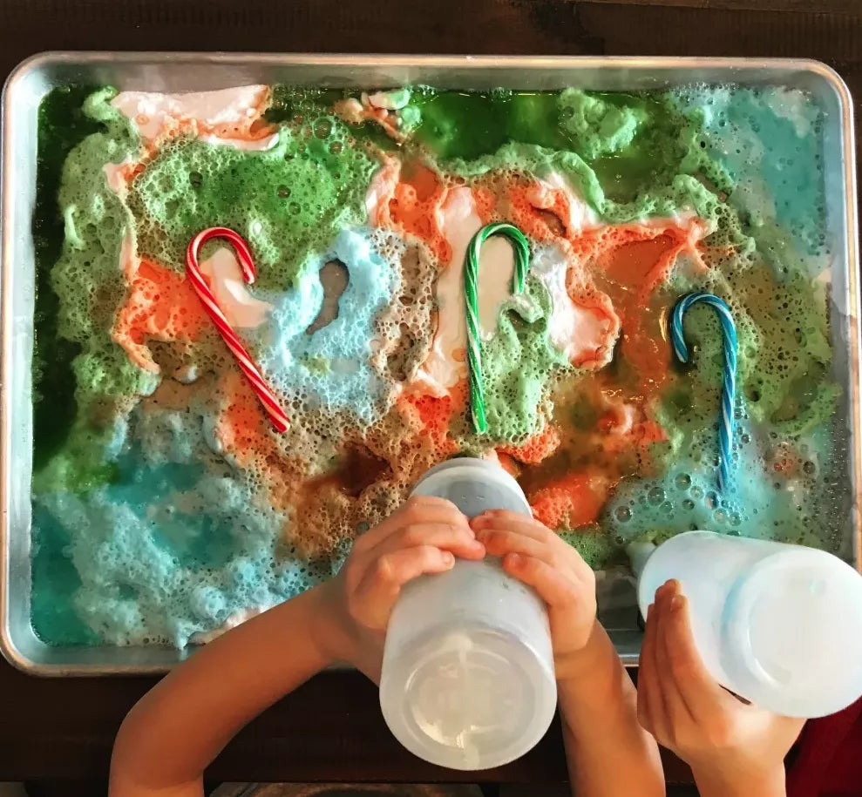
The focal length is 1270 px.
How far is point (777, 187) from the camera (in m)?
0.726
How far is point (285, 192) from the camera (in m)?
0.714
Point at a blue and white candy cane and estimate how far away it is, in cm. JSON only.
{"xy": [726, 374], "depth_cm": 71.1}
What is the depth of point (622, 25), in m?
0.728
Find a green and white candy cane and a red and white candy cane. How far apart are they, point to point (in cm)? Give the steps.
Green and white candy cane: at (474, 305), depth ≈ 70.4 cm
Red and white candy cane: at (224, 323), depth ≈ 69.8 cm
Gap in the image plane ≈ 13.8 cm
Depth gap = 70.4 − 69.8 = 0.6 cm
Total distance = √(gap in the image plane² + depth gap²) = √(13.8² + 0.6²) = 13.8 cm
